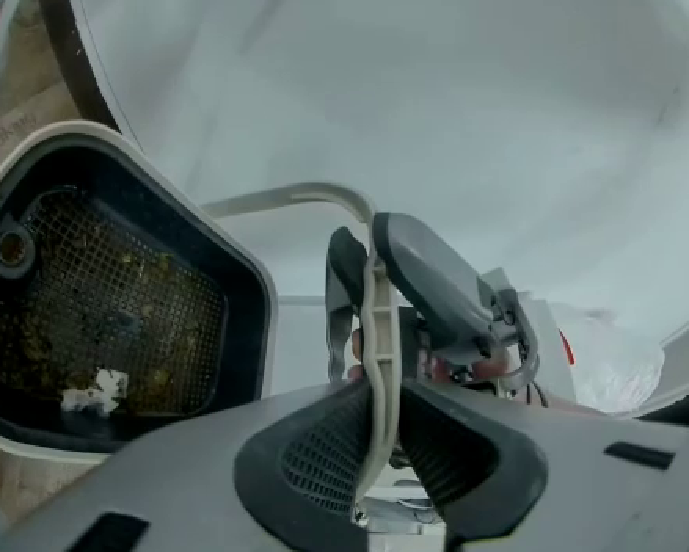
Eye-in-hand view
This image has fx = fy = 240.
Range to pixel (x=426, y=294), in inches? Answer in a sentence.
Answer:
The depth of pixel (x=426, y=294) is 3.7in.
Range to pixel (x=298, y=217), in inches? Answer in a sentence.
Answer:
The depth of pixel (x=298, y=217) is 15.4in.
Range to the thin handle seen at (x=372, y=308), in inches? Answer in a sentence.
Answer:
The depth of the thin handle seen at (x=372, y=308) is 4.4in.
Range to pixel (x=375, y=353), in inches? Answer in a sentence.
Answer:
The depth of pixel (x=375, y=353) is 4.1in.
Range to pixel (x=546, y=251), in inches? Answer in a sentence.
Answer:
The depth of pixel (x=546, y=251) is 14.0in.
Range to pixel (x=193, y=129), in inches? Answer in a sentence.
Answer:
The depth of pixel (x=193, y=129) is 11.2in.
